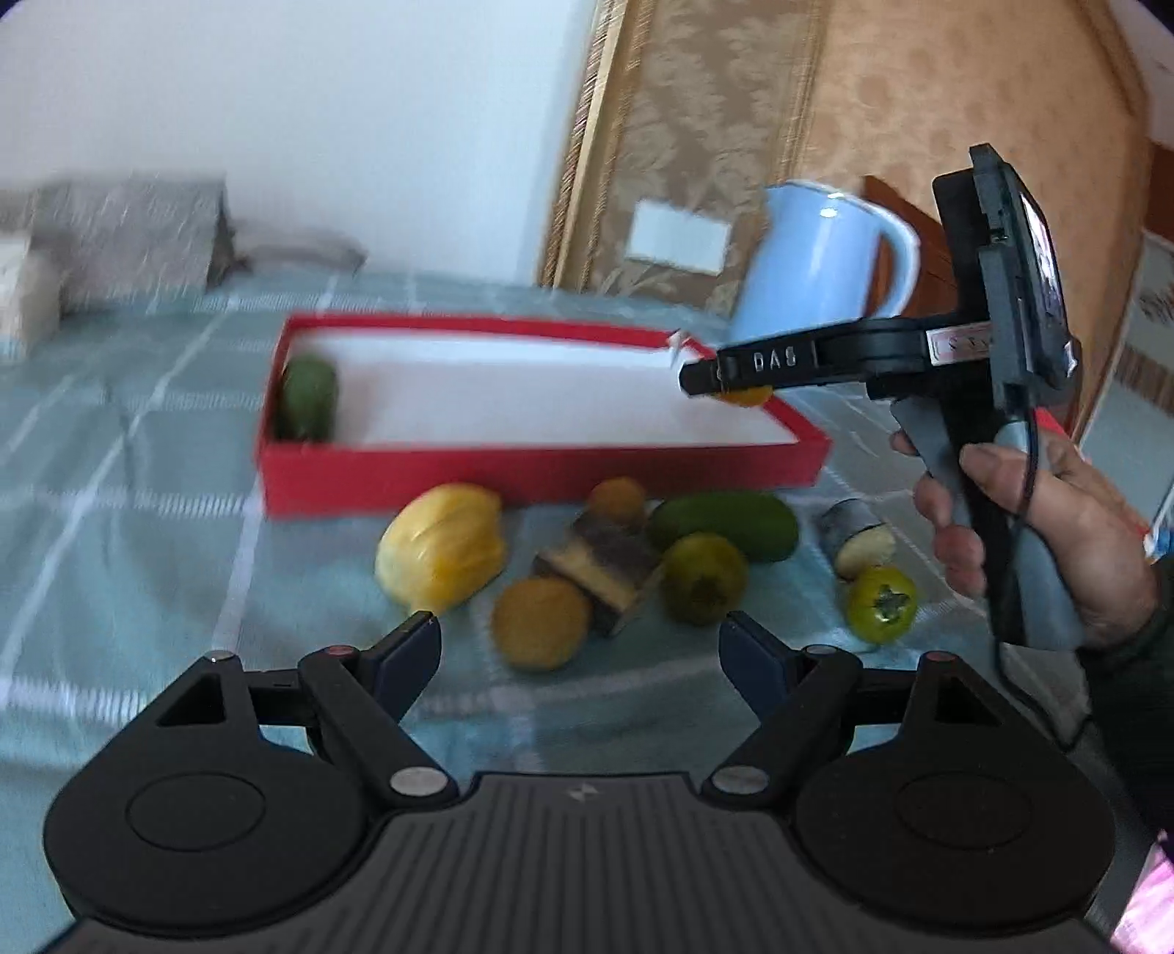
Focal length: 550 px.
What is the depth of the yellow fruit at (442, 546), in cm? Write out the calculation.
Real span ≈ 3.8 cm
Edges: (411, 502), (475, 592)
Apparent span = √((475 − 411)² + (592 − 502)²) = 110 px
Depth = focal length × real span ÷ apparent span = 550 × 3.8 ÷ 110 = 19.0 cm
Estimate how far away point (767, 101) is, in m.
0.708
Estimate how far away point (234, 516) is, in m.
0.197
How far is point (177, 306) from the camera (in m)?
0.390
